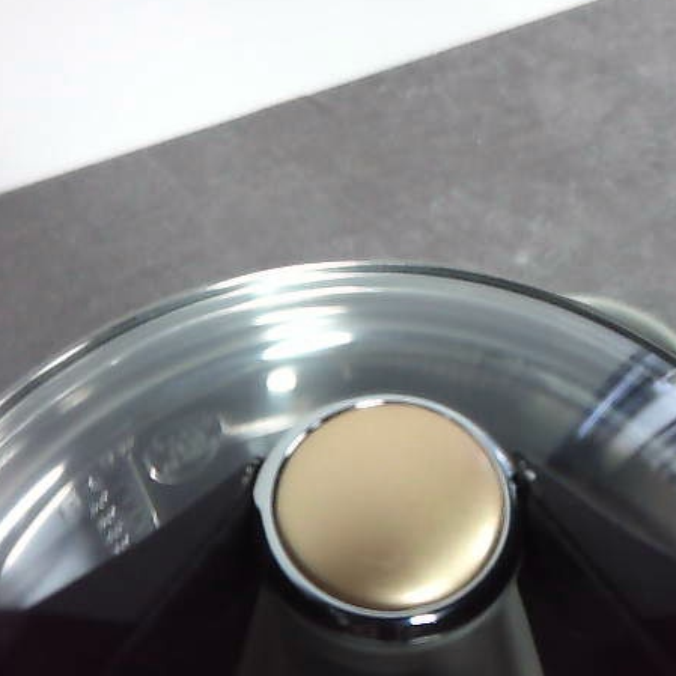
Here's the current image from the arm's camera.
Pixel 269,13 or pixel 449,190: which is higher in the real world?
Pixel 269,13
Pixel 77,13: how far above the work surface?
10.6 cm
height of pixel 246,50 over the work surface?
4.9 cm
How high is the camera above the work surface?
29.9 cm
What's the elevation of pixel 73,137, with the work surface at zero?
2.1 cm
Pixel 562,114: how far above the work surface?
0.0 cm
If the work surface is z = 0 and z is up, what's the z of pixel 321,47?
3.4 cm
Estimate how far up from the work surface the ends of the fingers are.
18.4 cm
